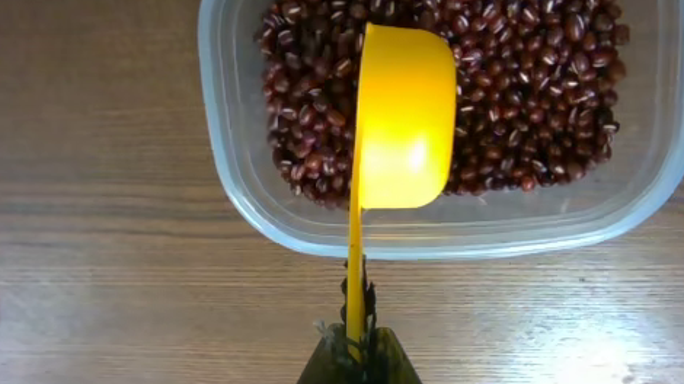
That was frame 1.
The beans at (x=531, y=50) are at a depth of 17.4 centimetres.
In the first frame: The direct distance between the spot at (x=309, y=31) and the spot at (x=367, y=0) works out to 2.5 centimetres.
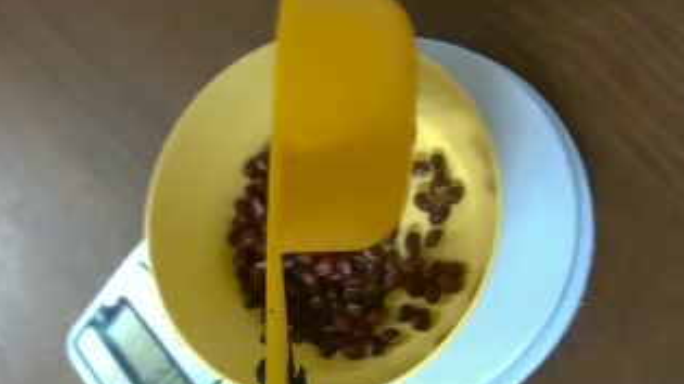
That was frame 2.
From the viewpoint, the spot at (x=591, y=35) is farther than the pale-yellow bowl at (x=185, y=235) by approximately 4.8 centimetres.
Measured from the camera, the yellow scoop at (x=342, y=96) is 13.6 centimetres away.
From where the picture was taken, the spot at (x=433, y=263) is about 24.8 centimetres away.
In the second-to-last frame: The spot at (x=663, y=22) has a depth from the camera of 14.4 centimetres.
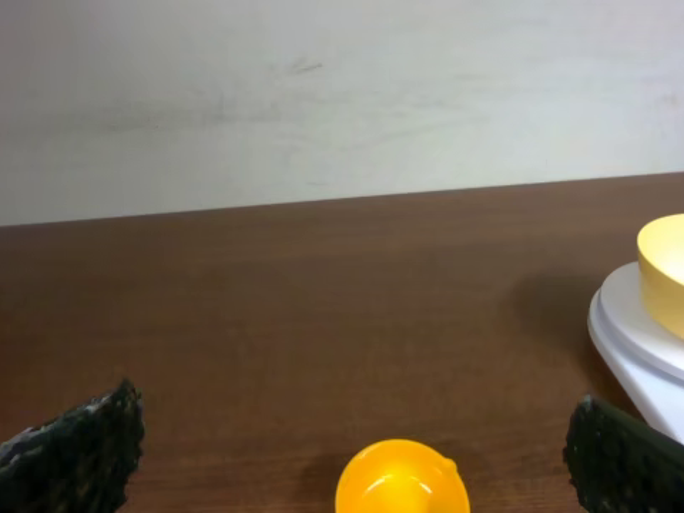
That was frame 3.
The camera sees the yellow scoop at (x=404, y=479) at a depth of 23.9 centimetres.
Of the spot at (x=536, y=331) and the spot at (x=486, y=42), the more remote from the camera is the spot at (x=486, y=42).
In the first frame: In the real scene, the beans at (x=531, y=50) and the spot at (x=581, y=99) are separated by 2.7 centimetres, point to point.
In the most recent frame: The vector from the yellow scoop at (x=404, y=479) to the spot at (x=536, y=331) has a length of 18.2 centimetres.
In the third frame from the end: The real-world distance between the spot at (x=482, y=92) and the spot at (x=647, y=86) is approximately 5.8 centimetres.
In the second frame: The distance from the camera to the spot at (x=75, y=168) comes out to 36.2 centimetres.
